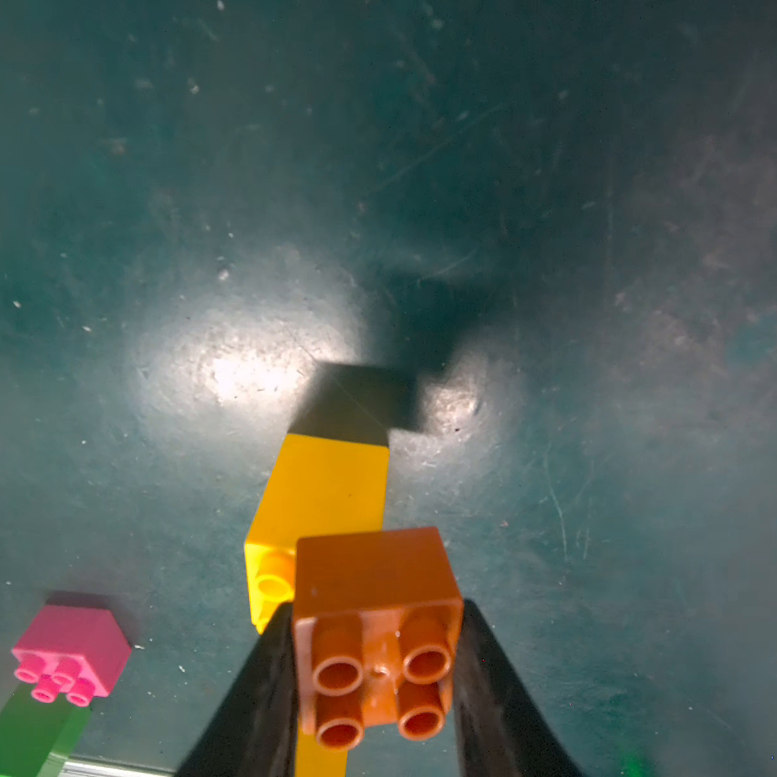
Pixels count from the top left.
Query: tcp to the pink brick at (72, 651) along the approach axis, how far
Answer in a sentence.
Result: For the fingertips to be even with the pink brick at (72, 651), the arm must advance 51 millimeters.
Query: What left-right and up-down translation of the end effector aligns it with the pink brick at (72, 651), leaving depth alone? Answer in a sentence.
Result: For a straight-on approach to the pink brick at (72, 651), shift the end effector 121 millimeters left and 85 millimeters down.
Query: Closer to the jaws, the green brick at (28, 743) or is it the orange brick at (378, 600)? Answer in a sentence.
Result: Of the green brick at (28, 743) and the orange brick at (378, 600), the fingers are closer to the orange brick.
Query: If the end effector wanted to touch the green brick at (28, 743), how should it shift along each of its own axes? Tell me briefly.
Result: Shift 164 millimeters left, 154 millimeters down and 53 millimeters forward.
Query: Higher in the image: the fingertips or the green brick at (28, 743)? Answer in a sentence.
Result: In the image, the fingertips appear higher than the green brick at (28, 743).
